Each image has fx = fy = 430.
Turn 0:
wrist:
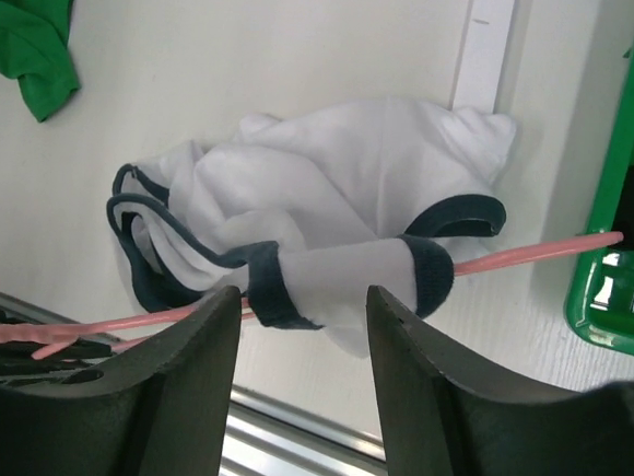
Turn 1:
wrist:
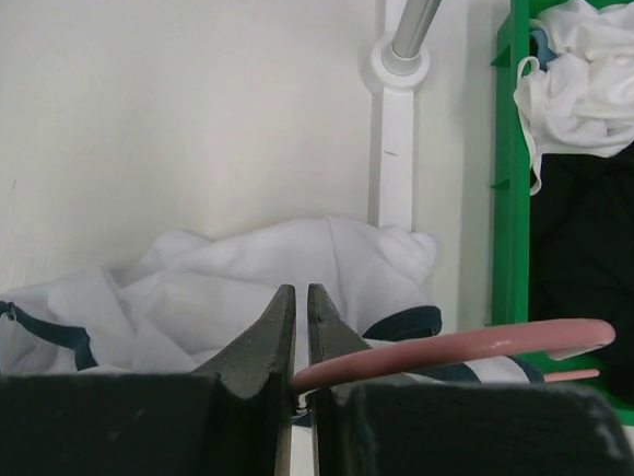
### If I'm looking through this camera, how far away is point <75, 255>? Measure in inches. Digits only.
13.8

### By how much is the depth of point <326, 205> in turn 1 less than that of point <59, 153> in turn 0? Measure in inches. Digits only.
4.3

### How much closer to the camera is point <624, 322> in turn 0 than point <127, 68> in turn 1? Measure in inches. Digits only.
4.6

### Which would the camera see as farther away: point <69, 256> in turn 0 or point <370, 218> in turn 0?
point <69, 256> in turn 0

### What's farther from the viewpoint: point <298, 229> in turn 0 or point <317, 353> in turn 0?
point <317, 353> in turn 0

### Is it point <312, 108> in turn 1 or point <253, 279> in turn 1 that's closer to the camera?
point <253, 279> in turn 1

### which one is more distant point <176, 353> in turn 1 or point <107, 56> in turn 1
point <107, 56> in turn 1

